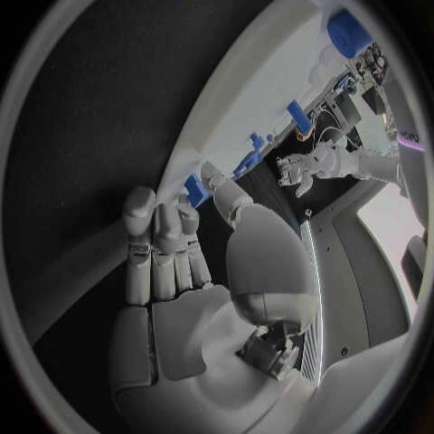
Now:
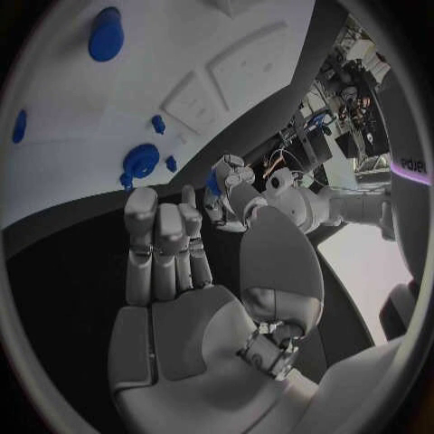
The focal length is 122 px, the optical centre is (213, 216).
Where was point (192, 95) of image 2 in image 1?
[285, 121]
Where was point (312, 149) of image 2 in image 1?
[342, 114]
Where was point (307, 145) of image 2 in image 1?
[337, 110]
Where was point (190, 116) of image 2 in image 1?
[278, 130]
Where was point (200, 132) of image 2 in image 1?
[276, 135]
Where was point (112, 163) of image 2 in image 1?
[236, 164]
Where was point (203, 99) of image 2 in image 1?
[287, 120]
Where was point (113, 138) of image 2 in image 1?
[247, 150]
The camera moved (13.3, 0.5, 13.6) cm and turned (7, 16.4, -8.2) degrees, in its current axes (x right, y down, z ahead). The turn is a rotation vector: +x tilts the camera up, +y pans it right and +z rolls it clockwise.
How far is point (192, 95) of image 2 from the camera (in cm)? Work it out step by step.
In image 1: (285, 121)
Lens distortion: too large to triangulate
Depth by eye ≈ 12.2 cm
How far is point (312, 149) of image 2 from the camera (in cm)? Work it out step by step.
In image 1: (342, 114)
Lens distortion: too large to triangulate
Depth by eye ≈ 88.4 cm
